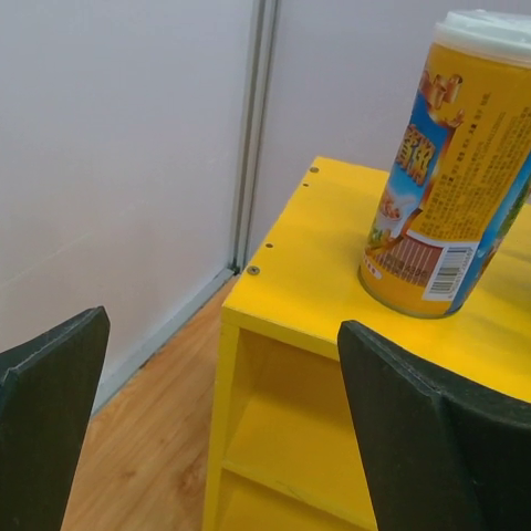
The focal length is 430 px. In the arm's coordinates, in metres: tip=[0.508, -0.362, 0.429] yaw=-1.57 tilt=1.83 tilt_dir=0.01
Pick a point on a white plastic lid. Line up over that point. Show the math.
White plastic lid: pixel (520, 39)
Spot straight below the gripper: (217, 425)
Offset right in the image ≈ 0.109 m
Offset up in the image ≈ 0.074 m
Image right, in the arm's axes = (cos(yaw), sin(yaw)) = (cos(-1.57), sin(-1.57)) = (0.001, -1.000)
Image up, in the arm's axes = (-sin(yaw), cos(yaw)) = (1.000, 0.001)
Move = offset right × image right + offset up × image up = 0.109 × (0.001, -1.000) + 0.074 × (1.000, 0.001) = (0.074, -0.109) m
Target = tip + move = (0.508, -0.362) + (0.074, -0.109) = (0.582, -0.471) m
Length of the move = √(0.074² + (-0.109)²) = 0.132 m
Already lined up (within 0.02 m)? 0.132 ≥ 0.02, so no
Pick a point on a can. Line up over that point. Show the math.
Can: pixel (490, 111)
Spot straight below the gripper: (217, 425)
Offset right in the image ≈ 0.107 m
Offset up in the image ≈ 0.073 m
Image right, in the arm's axes = (cos(yaw), sin(yaw)) = (cos(-1.57), sin(-1.57)) = (0.001, -1.000)
Image up, in the arm's axes = (-sin(yaw), cos(yaw)) = (1.000, 0.001)
Move = offset right × image right + offset up × image up = 0.107 × (0.001, -1.000) + 0.073 × (1.000, 0.001) = (0.073, -0.107) m
Target = tip + move = (0.508, -0.362) + (0.073, -0.107) = (0.581, -0.469) m
Length of the move = √(0.073² + (-0.107)²) = 0.130 m
Already lined up (within 0.02 m)? 0.130 ≥ 0.02, so no
